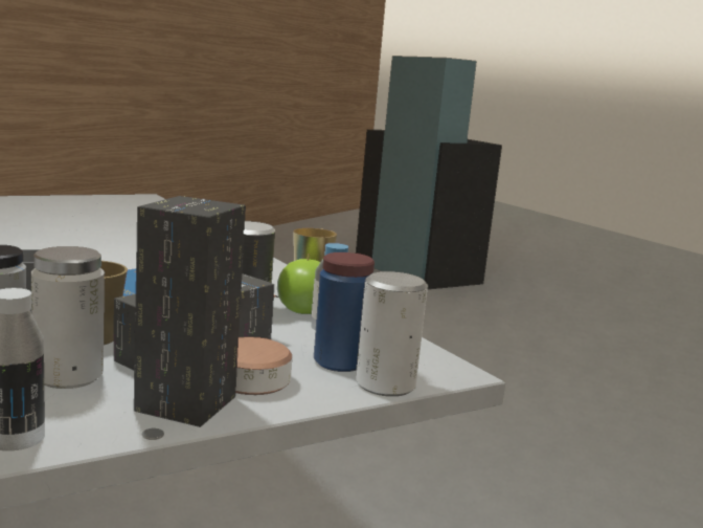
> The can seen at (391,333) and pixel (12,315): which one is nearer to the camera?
pixel (12,315)
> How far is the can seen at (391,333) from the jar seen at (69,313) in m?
~0.323 meters
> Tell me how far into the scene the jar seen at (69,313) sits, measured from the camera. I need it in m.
~0.724 meters
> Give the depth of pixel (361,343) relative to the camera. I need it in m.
~0.810 meters
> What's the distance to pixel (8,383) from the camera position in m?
~0.607 meters
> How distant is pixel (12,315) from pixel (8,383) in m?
~0.056 meters
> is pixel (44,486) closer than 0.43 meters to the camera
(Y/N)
N
